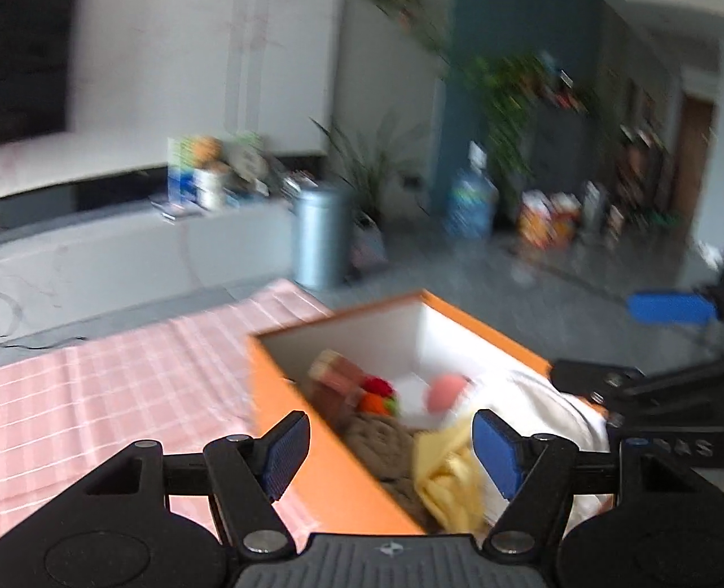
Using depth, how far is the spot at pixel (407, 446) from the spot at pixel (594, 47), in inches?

~167.6 in

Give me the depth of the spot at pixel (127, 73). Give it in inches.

~51.3 in

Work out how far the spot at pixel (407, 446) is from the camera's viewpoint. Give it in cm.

~33.7 cm

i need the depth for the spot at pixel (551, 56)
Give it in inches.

~104.1 in

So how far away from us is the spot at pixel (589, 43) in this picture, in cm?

~297.5 cm

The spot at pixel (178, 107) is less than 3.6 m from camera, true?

yes

